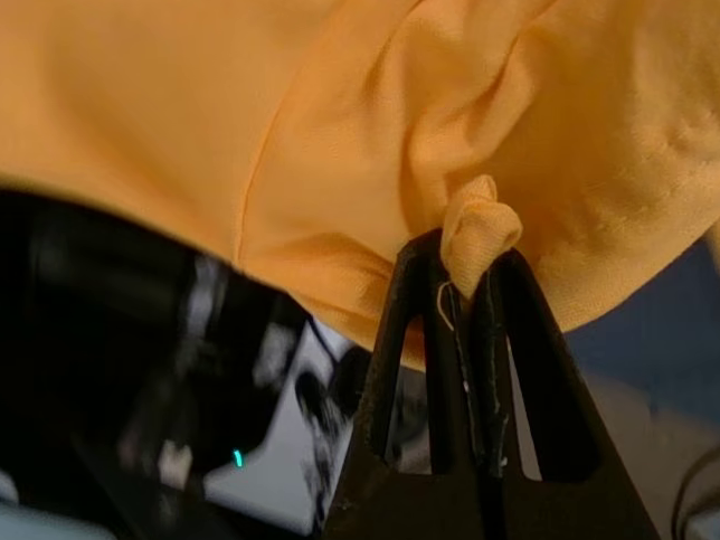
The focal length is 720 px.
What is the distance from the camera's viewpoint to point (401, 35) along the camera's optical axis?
0.124 m

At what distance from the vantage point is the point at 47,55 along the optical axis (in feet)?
0.458

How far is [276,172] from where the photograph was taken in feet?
0.448

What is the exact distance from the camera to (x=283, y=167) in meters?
0.136

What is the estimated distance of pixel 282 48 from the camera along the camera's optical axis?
12.8 centimetres

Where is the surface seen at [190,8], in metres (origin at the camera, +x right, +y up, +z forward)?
(-0.029, 0.046, 0.127)

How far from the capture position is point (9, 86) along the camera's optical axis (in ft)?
0.474

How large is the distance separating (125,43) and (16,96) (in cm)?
2.9

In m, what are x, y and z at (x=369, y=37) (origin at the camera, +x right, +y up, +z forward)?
(0.002, 0.041, 0.126)

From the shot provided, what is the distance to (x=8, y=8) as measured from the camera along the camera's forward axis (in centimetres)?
13.6

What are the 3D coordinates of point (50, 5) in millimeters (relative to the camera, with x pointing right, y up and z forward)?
(-56, 49, 134)

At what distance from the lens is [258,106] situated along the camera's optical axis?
0.436 ft

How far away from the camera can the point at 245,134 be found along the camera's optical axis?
136 millimetres
